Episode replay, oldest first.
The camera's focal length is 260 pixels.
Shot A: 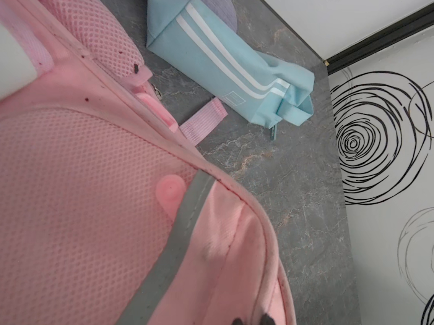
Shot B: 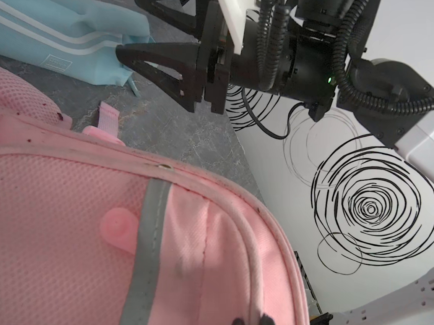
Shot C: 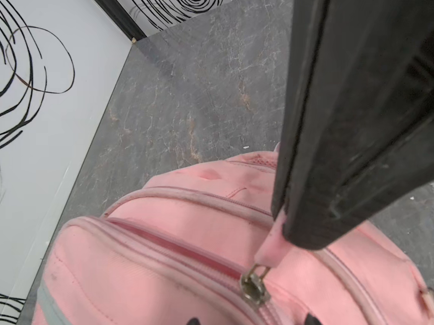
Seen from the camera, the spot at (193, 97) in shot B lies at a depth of 9.7 inches.
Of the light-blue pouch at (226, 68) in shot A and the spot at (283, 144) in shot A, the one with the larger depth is the spot at (283, 144) in shot A.
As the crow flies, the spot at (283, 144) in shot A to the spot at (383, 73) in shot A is 15.0 inches.
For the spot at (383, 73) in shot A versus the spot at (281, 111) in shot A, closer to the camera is the spot at (281, 111) in shot A.
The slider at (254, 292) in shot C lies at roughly 3.6 inches from the camera.
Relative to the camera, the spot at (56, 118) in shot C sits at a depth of 23.3 inches.
